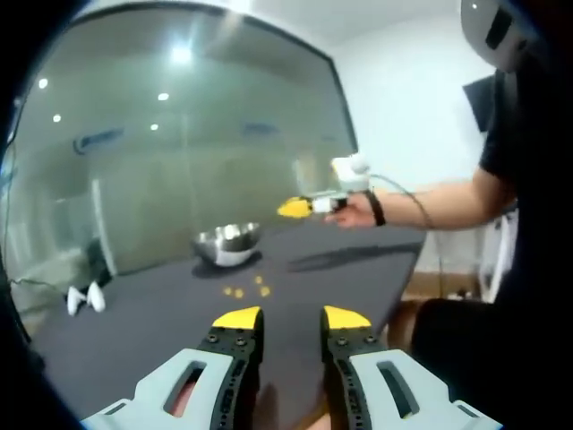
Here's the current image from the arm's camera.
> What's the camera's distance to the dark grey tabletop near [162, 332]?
The depth at the dark grey tabletop near [162, 332] is 0.200 meters.
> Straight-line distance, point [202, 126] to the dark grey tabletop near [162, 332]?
The estimated distance from the dark grey tabletop near [162, 332] to point [202, 126] is 0.807 meters.
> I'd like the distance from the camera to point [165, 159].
Point [165, 159] has a depth from the camera of 0.615 meters.
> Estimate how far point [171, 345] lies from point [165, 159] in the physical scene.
Going straight from point [165, 159] to point [171, 345] covers 0.693 meters.
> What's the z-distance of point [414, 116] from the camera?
The depth at point [414, 116] is 1.142 meters.
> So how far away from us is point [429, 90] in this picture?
The depth of point [429, 90] is 0.957 meters.
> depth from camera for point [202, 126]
Point [202, 126] has a depth from the camera of 0.718 meters.
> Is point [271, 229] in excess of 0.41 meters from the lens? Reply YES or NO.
YES
